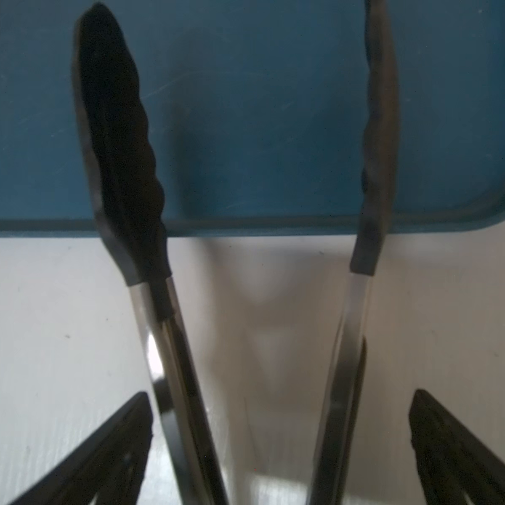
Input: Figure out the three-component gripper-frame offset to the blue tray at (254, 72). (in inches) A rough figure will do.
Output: left by 0 inches, up by 4 inches, forward by 4 inches
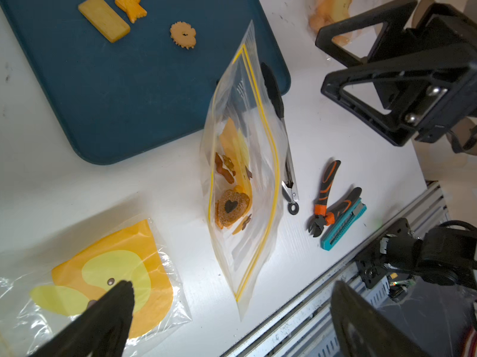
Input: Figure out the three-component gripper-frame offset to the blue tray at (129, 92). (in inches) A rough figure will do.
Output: left by 6 inches, up by 2 inches, forward by 10 inches
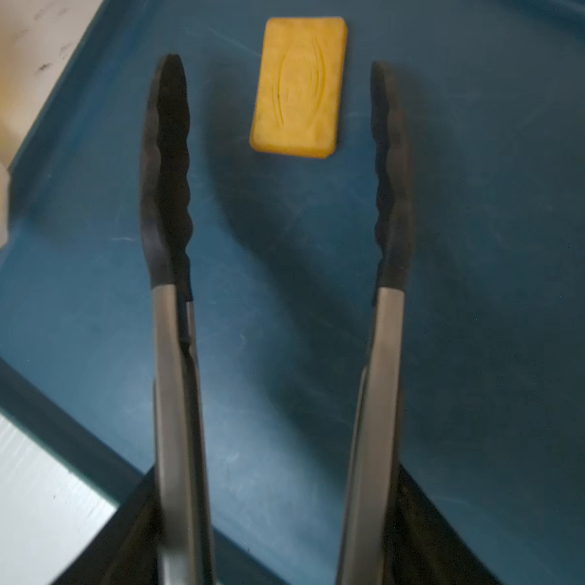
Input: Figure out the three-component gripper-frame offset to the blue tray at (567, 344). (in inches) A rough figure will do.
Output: right by 4 inches, up by 0 inches, forward by 2 inches
